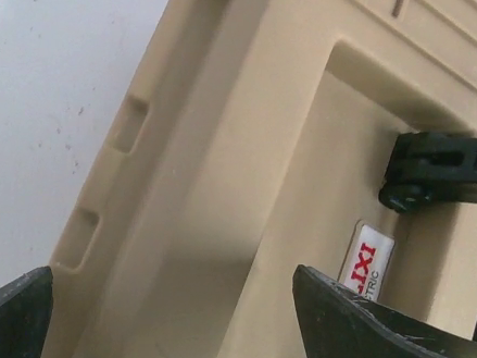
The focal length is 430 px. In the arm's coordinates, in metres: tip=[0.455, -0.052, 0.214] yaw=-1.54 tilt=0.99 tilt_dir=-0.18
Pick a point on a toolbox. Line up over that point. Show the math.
Toolbox: at (260, 210)
Where the gripper would land: (171, 275)
Gap right in the picture: about 0.029 m
Gap up in the picture: about 0.023 m
Picture right, in the arm's axes = (cos(yaw), sin(yaw)) = (cos(-1.54), sin(-1.54)) = (0.031, -1.000)
Picture up, in the arm's axes = (-sin(yaw), cos(yaw)) = (1.000, 0.031)
Move = gap right * picture right + gap up * picture up = 0.029 * (0.031, -1.000) + 0.023 * (1.000, 0.031) = (0.024, -0.028) m
Goal = tip + move = (0.455, -0.052) + (0.024, -0.028) = (0.479, -0.080) m
Distance to move = sqrt(0.024^2 + (-0.028)^2) = 0.037 m
Lined up before moving (within 0.02 m)? 0.037 >= 0.02, so no
